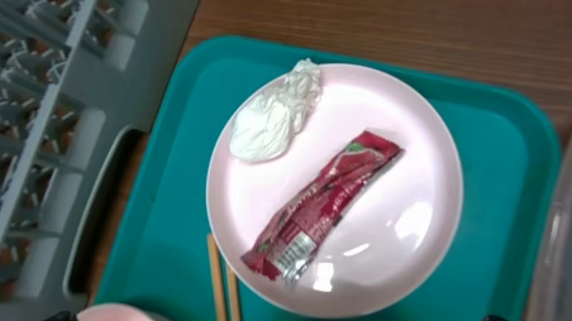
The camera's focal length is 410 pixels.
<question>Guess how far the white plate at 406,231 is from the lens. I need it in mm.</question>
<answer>286</answer>
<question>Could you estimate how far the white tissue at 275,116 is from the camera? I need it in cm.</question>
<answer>30.2</answer>
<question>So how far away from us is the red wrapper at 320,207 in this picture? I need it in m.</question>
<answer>0.295</answer>
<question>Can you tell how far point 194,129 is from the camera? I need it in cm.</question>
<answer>36.0</answer>
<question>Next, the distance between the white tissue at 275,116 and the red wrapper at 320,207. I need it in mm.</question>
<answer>74</answer>
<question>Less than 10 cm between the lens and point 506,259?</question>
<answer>nope</answer>
